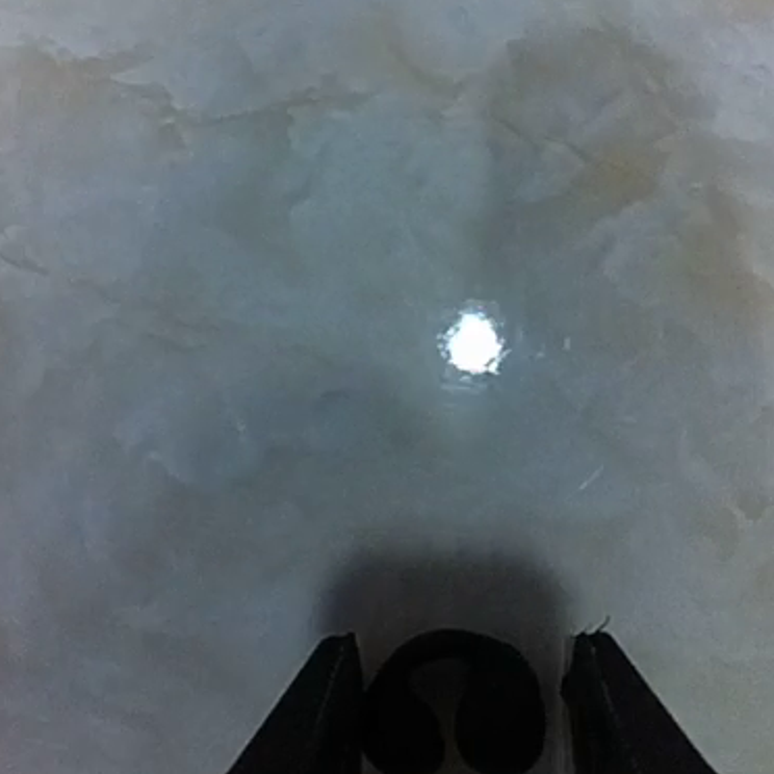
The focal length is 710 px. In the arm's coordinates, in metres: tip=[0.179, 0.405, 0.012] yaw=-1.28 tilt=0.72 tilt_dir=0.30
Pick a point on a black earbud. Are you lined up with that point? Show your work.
Black earbud: at (502, 710)
Spot straight below the gripper: (465, 665)
Gap right in the image ≈ 0.005 m
Gap up in the image ≈ -0.008 m
Image right, in the arm's axes = (cos(yaw), sin(yaw)) = (cos(-1.28), sin(-1.28)) = (0.287, -0.958)
Image up, in the arm's axes = (-sin(yaw), cos(yaw)) = (0.958, 0.287)
Move = gap right × image right + gap up × image up = 0.005 × (0.287, -0.958) + (-0.008) × (0.958, 0.287) = (-0.006, -0.007) m
Goal = tip + move = (0.179, 0.405) + (-0.006, -0.007) = (0.173, 0.398) m
Length of the move = √((-0.006)² + (-0.007)²) = 0.009 m
Lined up (within 0.02 m)? 0.009 < 0.02, so yes
